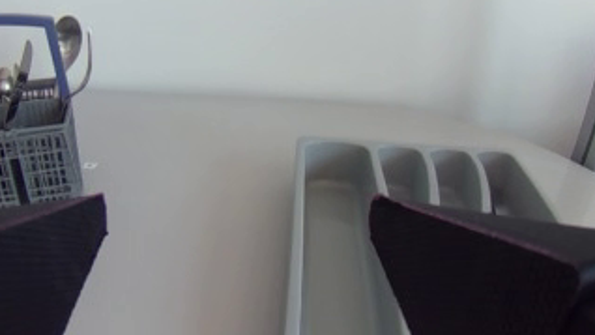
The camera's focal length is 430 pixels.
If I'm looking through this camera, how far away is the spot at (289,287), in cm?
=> 31.4cm.
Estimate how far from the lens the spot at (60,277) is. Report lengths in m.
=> 0.081m.
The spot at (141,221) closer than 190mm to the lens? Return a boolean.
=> False
